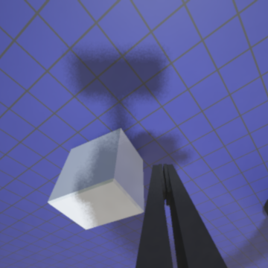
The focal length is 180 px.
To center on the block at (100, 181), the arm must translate left.
